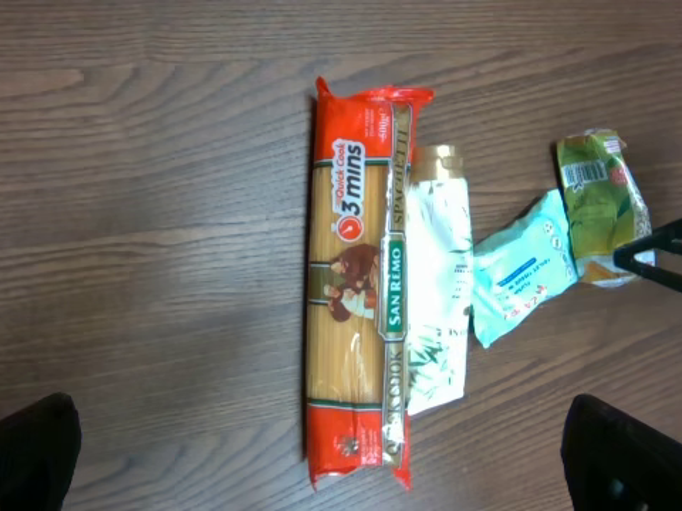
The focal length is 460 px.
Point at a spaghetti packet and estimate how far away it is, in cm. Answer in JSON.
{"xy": [357, 427], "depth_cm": 33.9}
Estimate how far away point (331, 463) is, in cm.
34.0
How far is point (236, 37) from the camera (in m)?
0.357
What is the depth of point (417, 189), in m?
0.348
